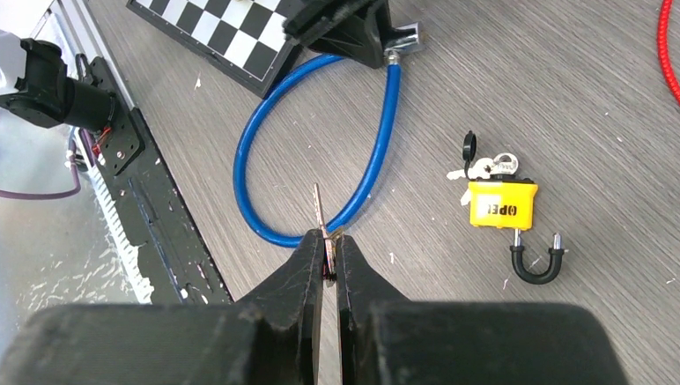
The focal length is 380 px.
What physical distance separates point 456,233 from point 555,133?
0.11m

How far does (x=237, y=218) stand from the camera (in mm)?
431

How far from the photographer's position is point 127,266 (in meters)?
0.50

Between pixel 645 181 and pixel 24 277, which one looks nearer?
pixel 645 181

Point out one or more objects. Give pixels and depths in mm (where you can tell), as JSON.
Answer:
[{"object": "thin key", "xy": [319, 211]}, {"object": "yellow padlock", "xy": [502, 203], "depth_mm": 286}]

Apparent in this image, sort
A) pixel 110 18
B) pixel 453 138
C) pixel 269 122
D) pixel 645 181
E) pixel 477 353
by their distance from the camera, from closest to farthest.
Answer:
1. pixel 477 353
2. pixel 645 181
3. pixel 453 138
4. pixel 269 122
5. pixel 110 18

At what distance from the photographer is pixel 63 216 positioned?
57.6 cm

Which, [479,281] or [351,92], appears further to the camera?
[351,92]

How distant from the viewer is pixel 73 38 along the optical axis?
638 mm

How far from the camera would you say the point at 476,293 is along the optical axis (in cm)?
31.1

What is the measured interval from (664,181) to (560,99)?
9.3cm

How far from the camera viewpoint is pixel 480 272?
311 millimetres

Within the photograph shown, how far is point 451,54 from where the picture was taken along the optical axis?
34.8cm

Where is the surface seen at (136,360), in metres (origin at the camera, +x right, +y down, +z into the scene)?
(-0.017, 0.014, 0.031)

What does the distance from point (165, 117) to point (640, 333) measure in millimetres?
546

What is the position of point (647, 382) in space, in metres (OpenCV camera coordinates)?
(0.209, 0.129, 0.255)

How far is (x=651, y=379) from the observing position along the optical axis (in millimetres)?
255

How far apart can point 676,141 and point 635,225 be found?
2.54 inches
